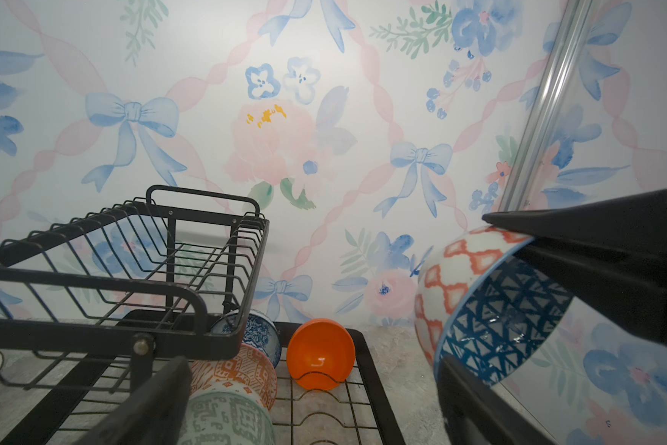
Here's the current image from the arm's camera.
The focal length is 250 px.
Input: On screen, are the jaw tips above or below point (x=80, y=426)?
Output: The jaw tips appear above point (x=80, y=426) in the camera image.
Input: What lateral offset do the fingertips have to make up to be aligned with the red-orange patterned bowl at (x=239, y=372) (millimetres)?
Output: Something like 90 mm left.
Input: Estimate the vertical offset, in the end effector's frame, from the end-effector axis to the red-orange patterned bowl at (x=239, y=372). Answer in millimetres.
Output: Go 209 mm down.
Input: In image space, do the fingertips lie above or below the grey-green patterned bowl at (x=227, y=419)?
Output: In the picture, the fingertips are above the grey-green patterned bowl at (x=227, y=419).
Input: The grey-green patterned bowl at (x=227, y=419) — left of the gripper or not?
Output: Yes.
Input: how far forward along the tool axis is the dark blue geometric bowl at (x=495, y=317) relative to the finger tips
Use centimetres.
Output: I'd say 8.2 cm.
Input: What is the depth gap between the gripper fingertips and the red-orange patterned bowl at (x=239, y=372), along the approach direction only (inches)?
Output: Looks like 5.8 in.
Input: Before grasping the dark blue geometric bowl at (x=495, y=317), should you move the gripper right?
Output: Yes.
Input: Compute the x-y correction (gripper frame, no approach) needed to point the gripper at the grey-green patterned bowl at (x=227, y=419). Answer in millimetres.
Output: It's 103 mm left and 249 mm down.
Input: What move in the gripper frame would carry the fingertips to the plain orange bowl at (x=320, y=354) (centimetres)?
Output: In the end effector's own frame, reaching the plain orange bowl at (x=320, y=354) takes a move of 1.5 cm right, 29.4 cm down and 23.5 cm forward.
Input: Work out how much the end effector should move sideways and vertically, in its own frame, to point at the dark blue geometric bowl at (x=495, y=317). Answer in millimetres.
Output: The gripper should go 142 mm right and 60 mm down.
